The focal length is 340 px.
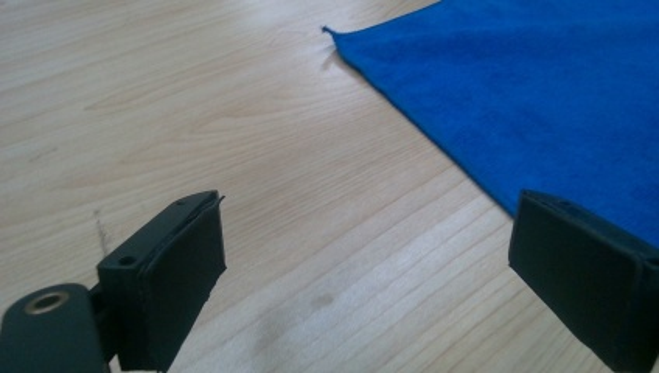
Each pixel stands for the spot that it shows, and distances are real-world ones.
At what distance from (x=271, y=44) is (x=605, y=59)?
0.23m

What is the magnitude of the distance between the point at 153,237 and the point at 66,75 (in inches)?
8.88

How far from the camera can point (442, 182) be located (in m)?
0.18

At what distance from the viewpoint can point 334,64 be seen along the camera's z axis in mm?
232

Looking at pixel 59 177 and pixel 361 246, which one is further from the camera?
pixel 59 177

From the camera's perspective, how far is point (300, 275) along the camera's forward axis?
148mm

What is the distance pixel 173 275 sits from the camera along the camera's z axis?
70mm

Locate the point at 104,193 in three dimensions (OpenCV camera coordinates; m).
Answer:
(-0.115, 0.004, 0.172)

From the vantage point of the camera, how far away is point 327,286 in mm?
145

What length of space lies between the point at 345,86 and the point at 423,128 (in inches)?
2.30

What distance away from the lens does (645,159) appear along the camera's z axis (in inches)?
7.14

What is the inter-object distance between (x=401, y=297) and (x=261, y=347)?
0.06m

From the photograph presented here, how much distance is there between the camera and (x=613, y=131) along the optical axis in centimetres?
19.2

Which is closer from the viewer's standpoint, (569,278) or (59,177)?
(569,278)

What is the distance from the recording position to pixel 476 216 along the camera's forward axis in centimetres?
16.4

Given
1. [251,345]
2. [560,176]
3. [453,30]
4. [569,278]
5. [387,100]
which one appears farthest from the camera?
[453,30]

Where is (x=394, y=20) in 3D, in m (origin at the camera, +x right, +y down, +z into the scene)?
(0.050, -0.126, 0.256)

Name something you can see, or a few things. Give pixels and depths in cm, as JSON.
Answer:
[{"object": "blue cloth", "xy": [544, 94], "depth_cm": 20.9}]
